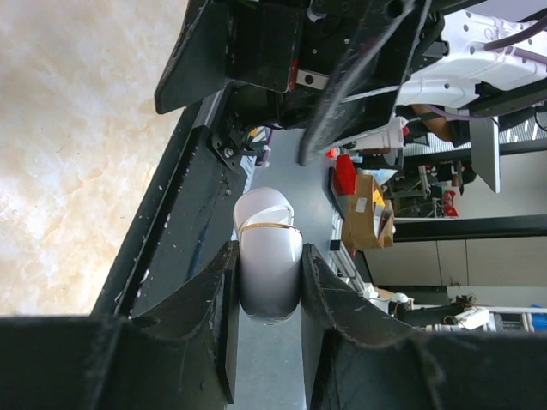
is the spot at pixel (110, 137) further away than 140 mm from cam Yes.
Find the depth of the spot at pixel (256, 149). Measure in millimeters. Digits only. 588
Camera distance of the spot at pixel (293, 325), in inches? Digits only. 26.2
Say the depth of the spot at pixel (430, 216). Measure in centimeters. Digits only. 555.9
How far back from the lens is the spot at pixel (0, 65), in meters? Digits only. 0.254
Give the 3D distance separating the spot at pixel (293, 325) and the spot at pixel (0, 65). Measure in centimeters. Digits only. 56.4
